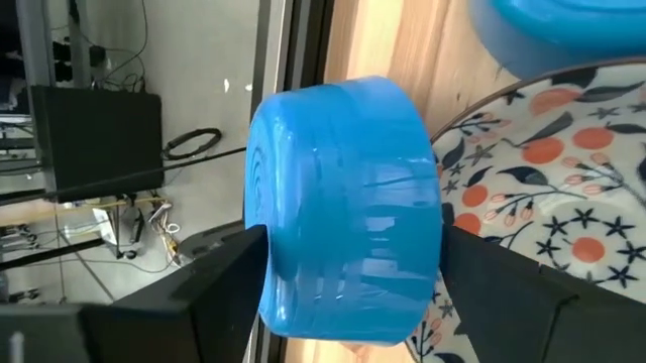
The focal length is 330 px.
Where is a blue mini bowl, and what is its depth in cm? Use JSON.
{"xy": [342, 207], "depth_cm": 9.2}
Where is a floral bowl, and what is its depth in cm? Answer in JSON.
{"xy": [545, 202], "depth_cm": 12.3}
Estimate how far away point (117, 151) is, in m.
1.832
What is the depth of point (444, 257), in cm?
10.0
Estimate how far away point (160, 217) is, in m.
2.173
